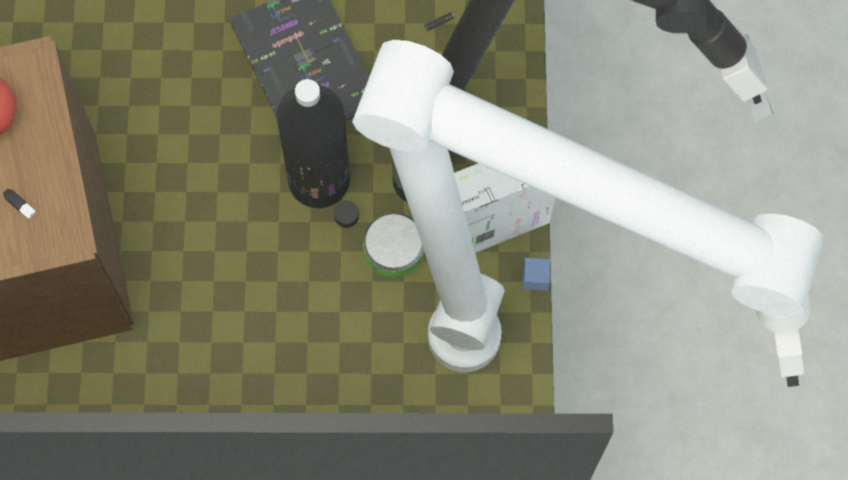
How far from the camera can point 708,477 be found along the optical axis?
120.17 inches

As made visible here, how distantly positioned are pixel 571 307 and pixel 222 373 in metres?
0.895

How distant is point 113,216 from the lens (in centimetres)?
250.5

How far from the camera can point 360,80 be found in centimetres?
255.6

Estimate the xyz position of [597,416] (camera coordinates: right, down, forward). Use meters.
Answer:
(0.176, 0.179, 1.812)

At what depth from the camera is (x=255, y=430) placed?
1805mm

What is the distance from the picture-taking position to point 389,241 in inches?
96.83

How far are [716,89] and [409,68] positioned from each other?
1677 millimetres

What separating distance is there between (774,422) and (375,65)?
5.183 feet

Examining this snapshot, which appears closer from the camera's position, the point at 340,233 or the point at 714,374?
the point at 340,233

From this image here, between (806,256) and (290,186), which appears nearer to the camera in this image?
(806,256)

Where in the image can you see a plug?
(18, 203)

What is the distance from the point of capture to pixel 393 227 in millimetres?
2466

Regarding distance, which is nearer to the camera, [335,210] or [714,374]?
[335,210]

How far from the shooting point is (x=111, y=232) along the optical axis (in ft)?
7.979

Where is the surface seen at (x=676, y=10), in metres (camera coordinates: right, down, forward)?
(0.306, -0.278, 2.166)

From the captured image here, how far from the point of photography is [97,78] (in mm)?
2573

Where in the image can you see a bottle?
(314,144)

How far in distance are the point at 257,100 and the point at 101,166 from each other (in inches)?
9.48
